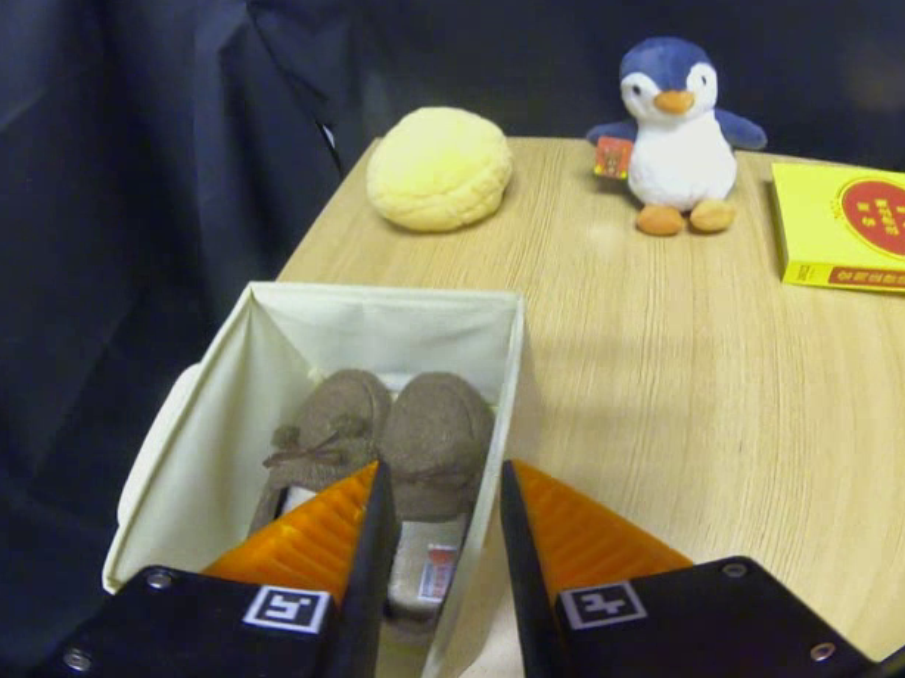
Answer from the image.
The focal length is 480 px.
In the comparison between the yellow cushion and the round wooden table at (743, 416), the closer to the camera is the round wooden table.
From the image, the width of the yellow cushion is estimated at 15.5 cm.
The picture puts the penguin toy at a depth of 42.5 cm.
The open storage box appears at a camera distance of 25.0 cm.
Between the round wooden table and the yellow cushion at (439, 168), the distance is 38.7 cm.
